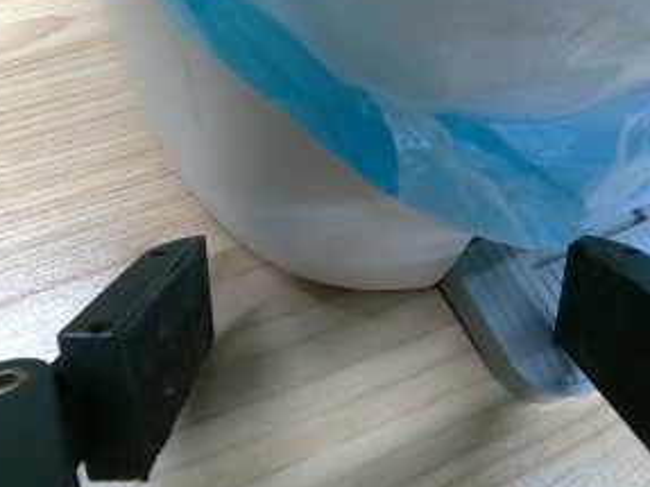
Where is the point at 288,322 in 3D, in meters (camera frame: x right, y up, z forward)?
(-0.008, -0.018, 0.111)

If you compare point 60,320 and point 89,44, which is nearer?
point 60,320

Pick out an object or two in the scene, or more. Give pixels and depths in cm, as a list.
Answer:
- grey pedal [517,311]: 10.8 cm
- white pedal bin [286,195]: 8.3 cm
- hem [442,148]: 5.2 cm

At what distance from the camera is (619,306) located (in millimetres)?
75

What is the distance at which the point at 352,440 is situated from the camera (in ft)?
0.326

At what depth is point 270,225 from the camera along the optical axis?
0.095 metres

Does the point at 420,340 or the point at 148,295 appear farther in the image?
the point at 420,340

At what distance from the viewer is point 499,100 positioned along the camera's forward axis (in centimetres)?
5.3

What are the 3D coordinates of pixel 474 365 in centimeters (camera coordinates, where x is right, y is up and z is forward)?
(3.4, -2.7, 11.0)

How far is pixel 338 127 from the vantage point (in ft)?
0.162

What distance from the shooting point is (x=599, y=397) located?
4.26 inches

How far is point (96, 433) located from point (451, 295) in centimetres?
7.9

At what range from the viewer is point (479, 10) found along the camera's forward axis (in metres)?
0.043

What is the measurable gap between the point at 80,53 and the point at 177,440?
0.390ft

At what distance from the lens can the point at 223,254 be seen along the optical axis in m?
0.119

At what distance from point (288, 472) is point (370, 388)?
23 mm

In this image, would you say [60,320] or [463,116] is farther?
[60,320]

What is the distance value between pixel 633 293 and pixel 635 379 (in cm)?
1.3
